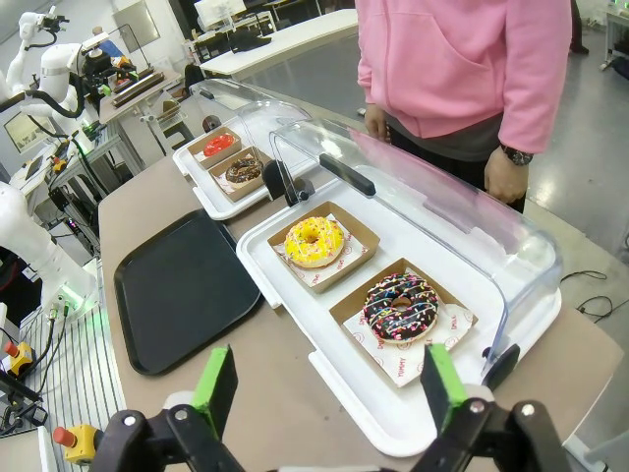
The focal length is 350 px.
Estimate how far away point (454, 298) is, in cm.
41.1
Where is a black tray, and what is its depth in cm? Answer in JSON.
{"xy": [184, 287], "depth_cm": 61.0}
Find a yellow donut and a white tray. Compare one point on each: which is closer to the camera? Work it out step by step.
Yellow donut: pixel (315, 240), depth ~ 56.3 cm
White tray: pixel (391, 415), depth ~ 36.2 cm
Comparison: 36.2 < 56.3
Closer: white tray
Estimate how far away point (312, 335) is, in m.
0.457
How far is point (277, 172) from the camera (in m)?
0.672
